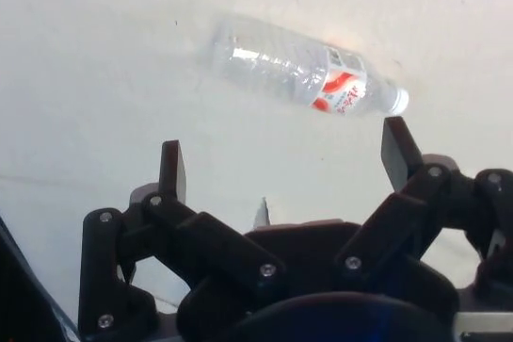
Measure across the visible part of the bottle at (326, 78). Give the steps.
True size: about 23.7 cm
Edges: (207, 38), (407, 105)
Apparent size = sqrt((407 - 207)^2 + (105 - 38)^2) = 211 px
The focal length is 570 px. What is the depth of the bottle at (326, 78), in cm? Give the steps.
Distance = focal length * true size / apparent size = 570 * 23.7 / 211 = 64.0 cm
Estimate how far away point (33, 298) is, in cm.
133.9
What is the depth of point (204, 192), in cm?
80.5
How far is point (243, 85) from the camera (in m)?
0.666
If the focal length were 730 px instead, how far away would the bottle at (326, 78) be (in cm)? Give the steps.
Distance = focal length * true size / apparent size = 730 * 23.7 / 211 = 82.0 cm
